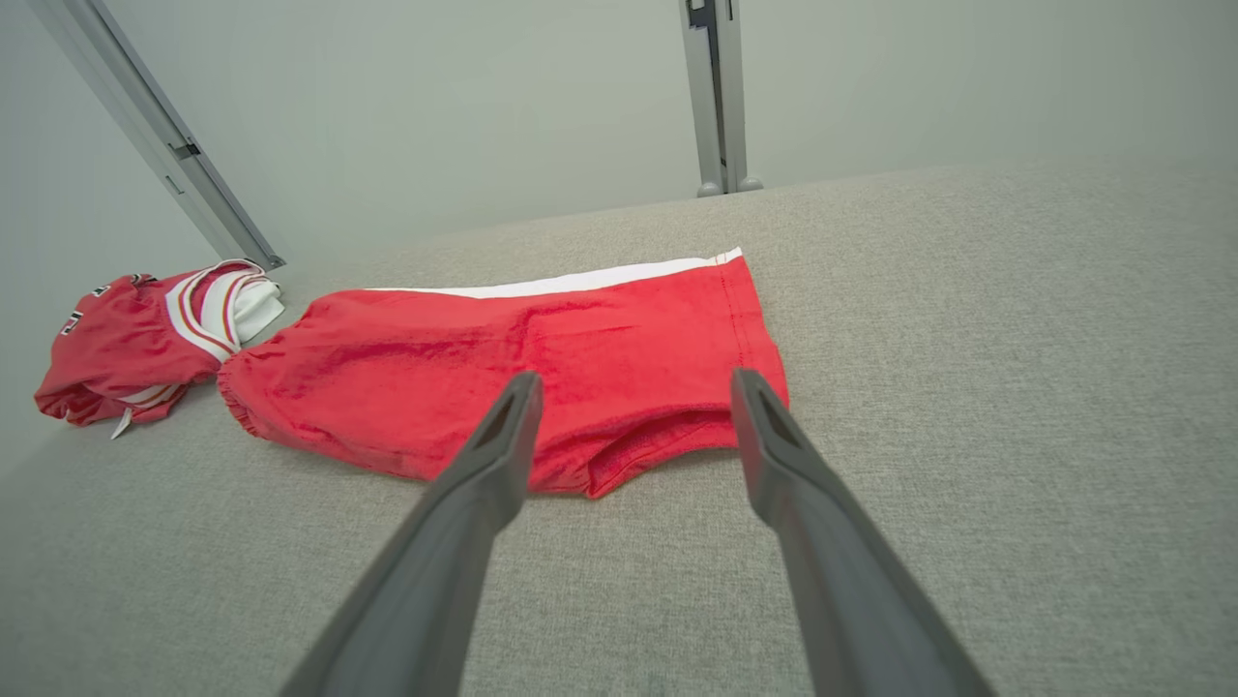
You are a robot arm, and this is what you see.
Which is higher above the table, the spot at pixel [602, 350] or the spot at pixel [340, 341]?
It's the spot at pixel [340, 341].
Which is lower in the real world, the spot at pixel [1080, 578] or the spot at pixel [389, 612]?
It's the spot at pixel [1080, 578].
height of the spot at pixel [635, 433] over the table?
Its height is 1.9 cm.
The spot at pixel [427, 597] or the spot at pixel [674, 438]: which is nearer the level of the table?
The spot at pixel [674, 438] is lower.
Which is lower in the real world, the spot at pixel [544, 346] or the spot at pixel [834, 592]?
The spot at pixel [544, 346] is lower.
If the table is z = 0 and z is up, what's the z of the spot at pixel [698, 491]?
Its height is 0.0 cm.
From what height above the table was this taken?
The camera is at 19.6 cm.
